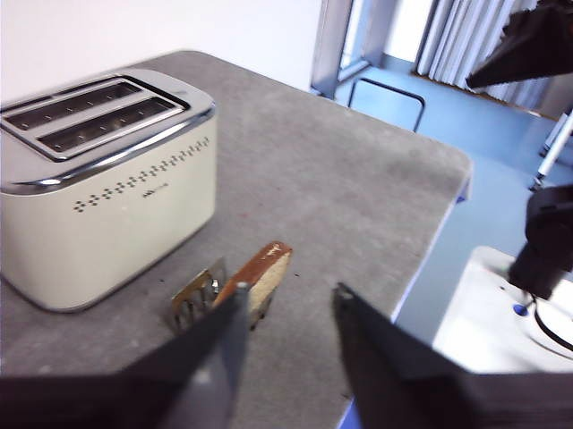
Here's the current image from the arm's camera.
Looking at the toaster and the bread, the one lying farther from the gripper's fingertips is the toaster.
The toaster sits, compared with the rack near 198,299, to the left in the photo.
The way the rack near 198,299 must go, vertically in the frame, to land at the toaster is up.
